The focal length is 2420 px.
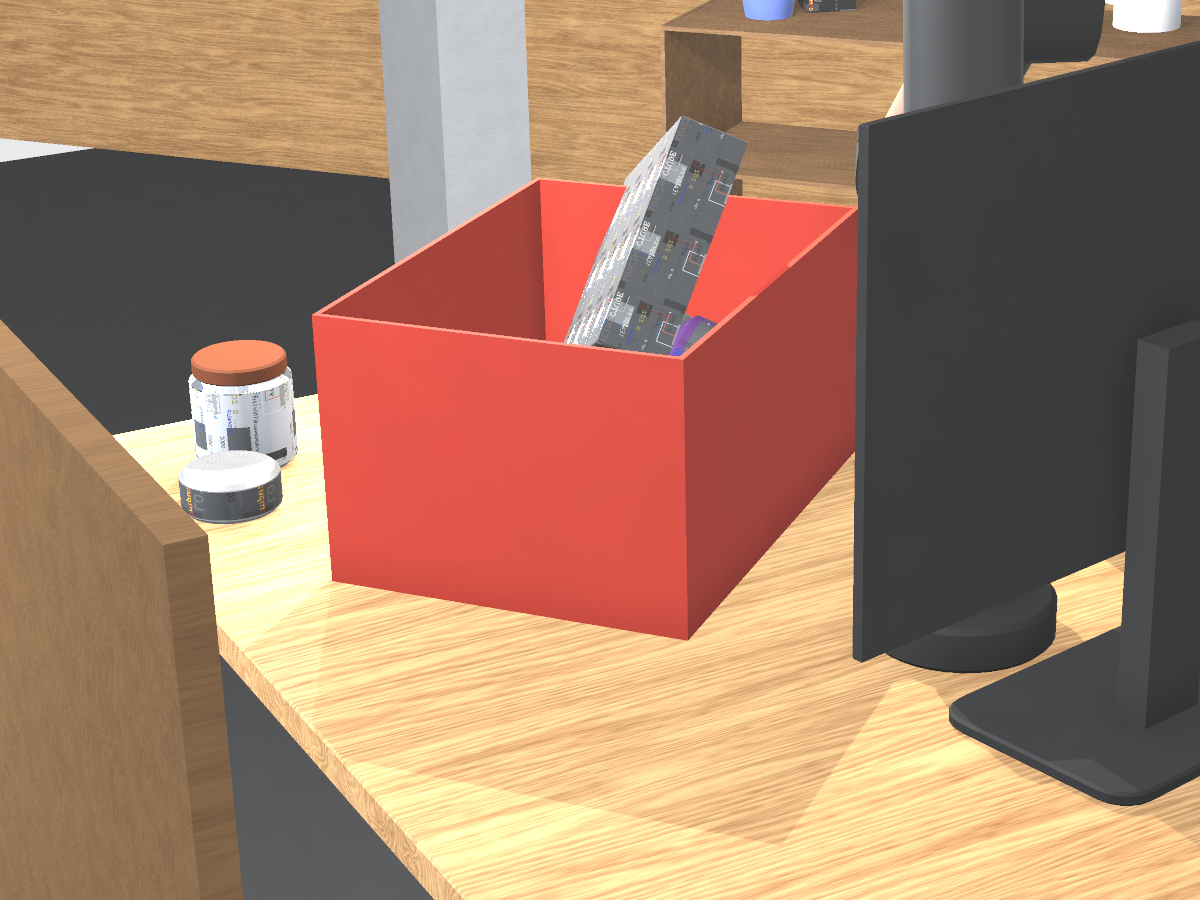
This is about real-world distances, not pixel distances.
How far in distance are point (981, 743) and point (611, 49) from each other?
425.8 centimetres

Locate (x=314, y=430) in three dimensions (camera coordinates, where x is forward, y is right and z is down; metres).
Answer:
(2.202, -0.259, -0.018)

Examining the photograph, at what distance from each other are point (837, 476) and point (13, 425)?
3.172ft

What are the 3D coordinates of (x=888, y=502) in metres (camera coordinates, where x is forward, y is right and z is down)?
(1.432, 0.170, 0.031)

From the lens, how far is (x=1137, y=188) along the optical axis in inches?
58.96

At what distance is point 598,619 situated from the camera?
1810mm

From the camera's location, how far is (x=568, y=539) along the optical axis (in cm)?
179.6

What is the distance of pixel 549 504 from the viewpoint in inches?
70.53

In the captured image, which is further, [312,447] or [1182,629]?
[312,447]

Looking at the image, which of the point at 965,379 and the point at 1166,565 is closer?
the point at 965,379

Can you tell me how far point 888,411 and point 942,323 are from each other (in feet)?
0.202

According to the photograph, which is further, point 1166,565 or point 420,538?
point 420,538

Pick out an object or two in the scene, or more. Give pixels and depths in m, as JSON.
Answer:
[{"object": "box", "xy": [658, 241], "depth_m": 1.878}, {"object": "monitor", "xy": [1040, 402], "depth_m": 1.496}]

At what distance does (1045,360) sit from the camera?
148.8cm

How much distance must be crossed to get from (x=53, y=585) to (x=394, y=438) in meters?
0.611

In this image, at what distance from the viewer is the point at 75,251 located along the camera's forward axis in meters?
5.609

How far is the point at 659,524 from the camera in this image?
175.9 centimetres

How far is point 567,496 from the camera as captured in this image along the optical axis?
1783mm
